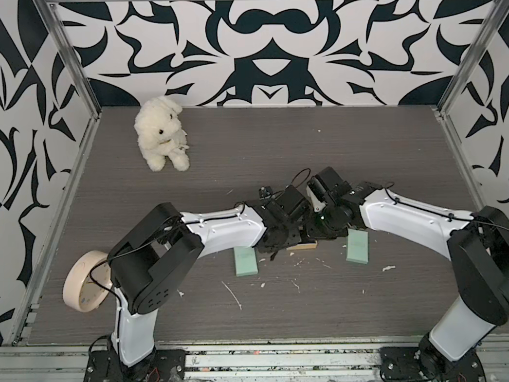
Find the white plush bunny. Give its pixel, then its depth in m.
(160, 136), 0.941 m
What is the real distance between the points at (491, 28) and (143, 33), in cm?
96.9
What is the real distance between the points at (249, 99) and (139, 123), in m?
0.43
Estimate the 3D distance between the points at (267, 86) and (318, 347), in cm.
76.5
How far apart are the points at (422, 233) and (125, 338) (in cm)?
49.0
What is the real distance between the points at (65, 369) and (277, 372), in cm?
44.1
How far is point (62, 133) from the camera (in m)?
1.09
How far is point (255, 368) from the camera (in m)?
0.77
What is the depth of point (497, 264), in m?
0.47
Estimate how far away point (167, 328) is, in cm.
82.0
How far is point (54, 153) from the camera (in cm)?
102.0
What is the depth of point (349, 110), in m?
1.26
